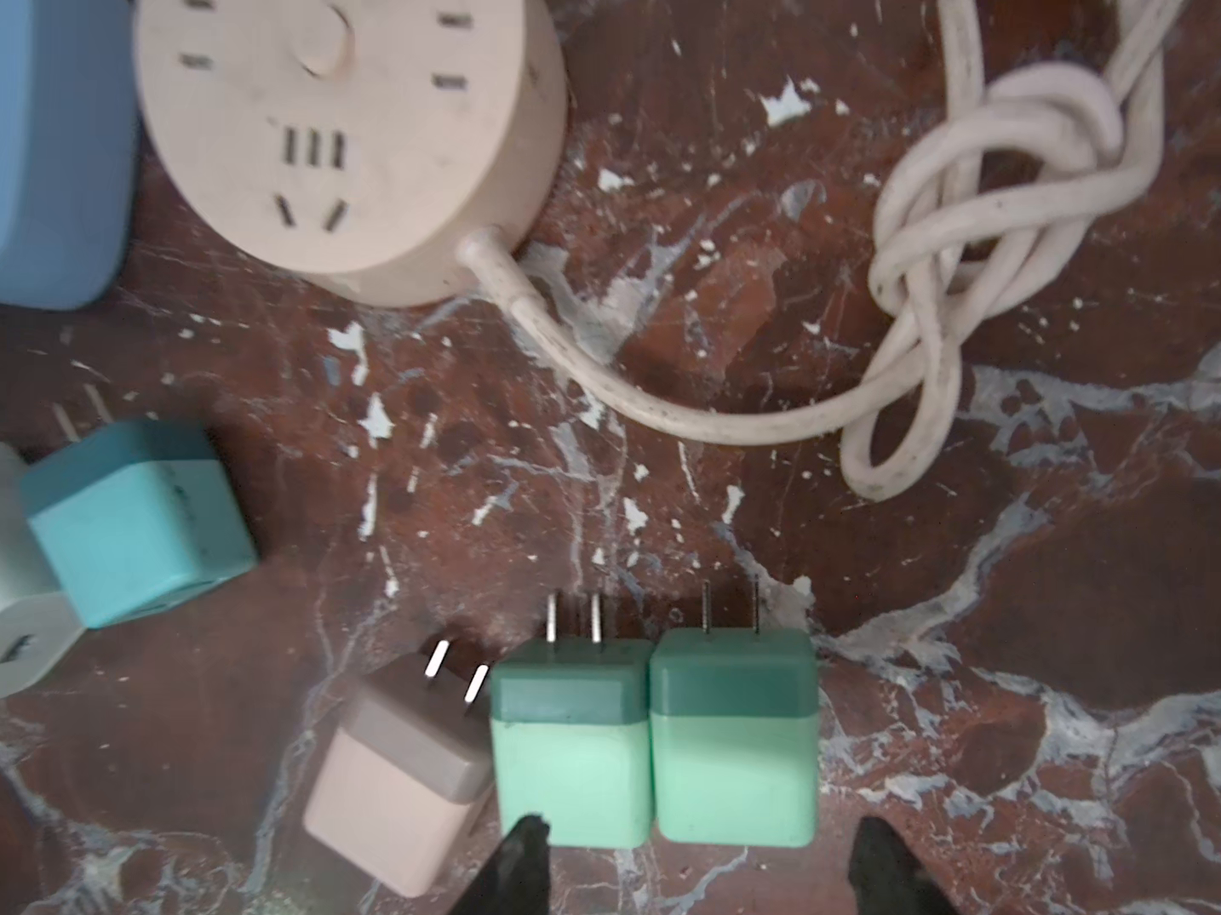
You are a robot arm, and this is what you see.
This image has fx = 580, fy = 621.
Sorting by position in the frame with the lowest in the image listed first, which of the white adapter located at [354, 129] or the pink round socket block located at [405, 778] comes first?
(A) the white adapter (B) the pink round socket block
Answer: (B)
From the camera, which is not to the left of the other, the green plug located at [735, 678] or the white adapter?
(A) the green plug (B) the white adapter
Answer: (A)
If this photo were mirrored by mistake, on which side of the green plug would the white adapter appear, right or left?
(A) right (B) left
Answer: (A)
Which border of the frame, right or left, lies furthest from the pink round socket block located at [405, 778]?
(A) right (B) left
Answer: (A)
